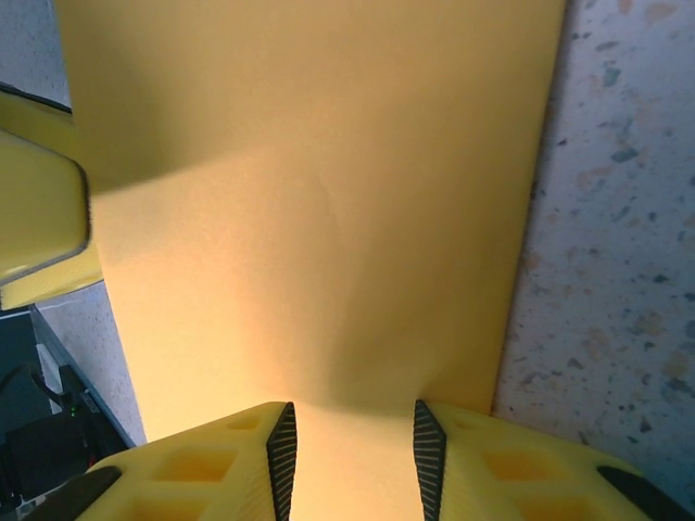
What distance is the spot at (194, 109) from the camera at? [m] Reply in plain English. I'd say 0.108 meters.
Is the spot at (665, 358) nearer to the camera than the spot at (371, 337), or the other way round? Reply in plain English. The spot at (665, 358) is closer.
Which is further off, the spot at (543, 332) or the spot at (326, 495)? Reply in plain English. It's the spot at (326, 495).
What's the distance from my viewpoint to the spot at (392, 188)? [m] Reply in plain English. Its depth is about 0.087 meters.
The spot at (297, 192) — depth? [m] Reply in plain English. Roughly 0.100 meters from the viewpoint.
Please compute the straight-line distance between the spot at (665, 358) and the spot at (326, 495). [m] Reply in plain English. approx 0.098 meters
